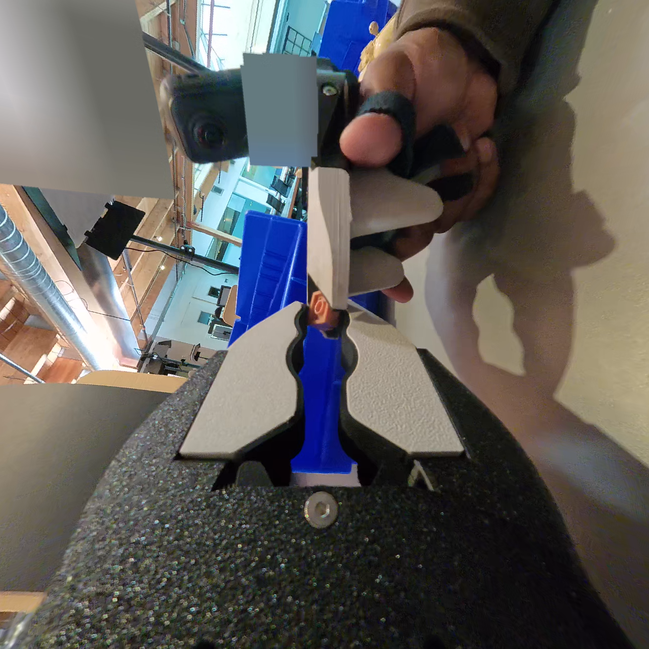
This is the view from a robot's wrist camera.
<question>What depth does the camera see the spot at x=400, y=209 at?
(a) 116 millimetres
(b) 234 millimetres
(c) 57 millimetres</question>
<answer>(a) 116 millimetres</answer>
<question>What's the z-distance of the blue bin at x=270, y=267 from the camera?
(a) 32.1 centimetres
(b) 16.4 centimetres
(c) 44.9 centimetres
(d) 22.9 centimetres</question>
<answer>(a) 32.1 centimetres</answer>
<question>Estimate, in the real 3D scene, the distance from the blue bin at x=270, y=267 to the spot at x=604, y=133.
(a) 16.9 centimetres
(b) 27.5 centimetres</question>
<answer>(b) 27.5 centimetres</answer>
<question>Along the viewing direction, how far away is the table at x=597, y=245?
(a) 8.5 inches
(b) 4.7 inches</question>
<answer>(b) 4.7 inches</answer>
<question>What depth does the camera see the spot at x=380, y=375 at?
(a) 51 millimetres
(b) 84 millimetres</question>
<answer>(b) 84 millimetres</answer>
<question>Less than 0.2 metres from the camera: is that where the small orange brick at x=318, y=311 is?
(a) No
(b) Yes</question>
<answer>(b) Yes</answer>
